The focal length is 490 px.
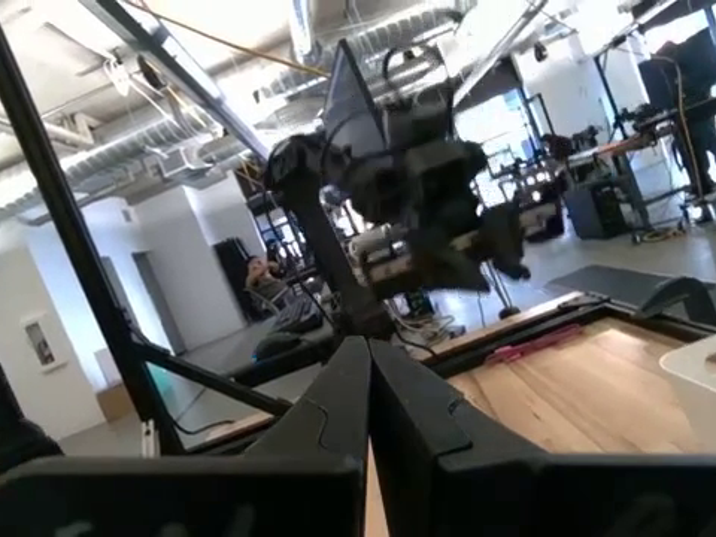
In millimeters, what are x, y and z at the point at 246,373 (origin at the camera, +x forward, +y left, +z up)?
(1090, 256, -240)

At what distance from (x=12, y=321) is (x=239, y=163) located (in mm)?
2896

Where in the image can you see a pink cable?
(537,346)

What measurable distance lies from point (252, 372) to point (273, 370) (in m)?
0.048

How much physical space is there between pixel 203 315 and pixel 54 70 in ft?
9.413

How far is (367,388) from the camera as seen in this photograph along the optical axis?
81 millimetres

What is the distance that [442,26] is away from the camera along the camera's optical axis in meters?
4.985

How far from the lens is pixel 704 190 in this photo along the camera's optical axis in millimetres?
4127

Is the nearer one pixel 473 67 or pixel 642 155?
pixel 642 155

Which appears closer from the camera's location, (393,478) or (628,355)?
(393,478)

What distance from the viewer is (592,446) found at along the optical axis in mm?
479

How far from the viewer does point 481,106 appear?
209.02 inches

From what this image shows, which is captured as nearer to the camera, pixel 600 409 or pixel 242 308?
pixel 600 409

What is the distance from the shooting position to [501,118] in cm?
528.9

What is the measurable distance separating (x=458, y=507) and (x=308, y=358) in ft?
3.566

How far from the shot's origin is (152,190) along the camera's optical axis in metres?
5.444

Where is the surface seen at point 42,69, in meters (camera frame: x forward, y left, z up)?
(3.465, 2.381, 1.506)

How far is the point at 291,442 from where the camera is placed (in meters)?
0.061
